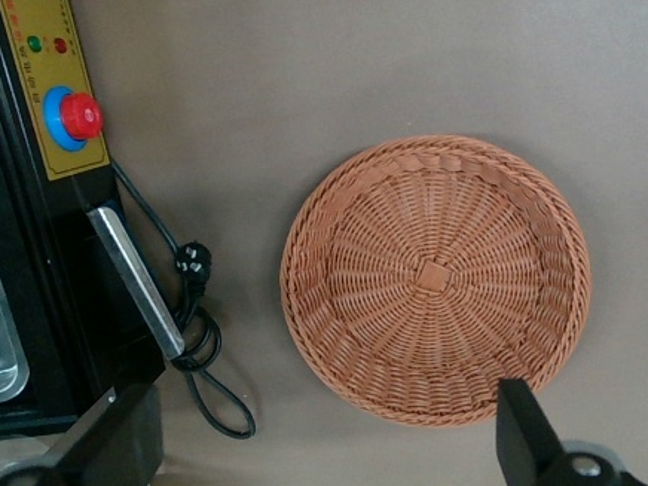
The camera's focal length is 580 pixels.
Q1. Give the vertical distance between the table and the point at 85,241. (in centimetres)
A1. Around 8.2 centimeters

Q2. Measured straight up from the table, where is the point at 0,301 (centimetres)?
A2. Around 11.5 centimeters

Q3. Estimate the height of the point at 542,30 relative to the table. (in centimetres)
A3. Around 0.0 centimeters

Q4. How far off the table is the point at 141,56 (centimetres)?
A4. Around 0.0 centimeters

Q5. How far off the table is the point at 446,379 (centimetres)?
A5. Around 2.0 centimeters

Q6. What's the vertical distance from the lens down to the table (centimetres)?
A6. Around 56.9 centimeters

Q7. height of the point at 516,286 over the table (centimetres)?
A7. Around 1.6 centimeters

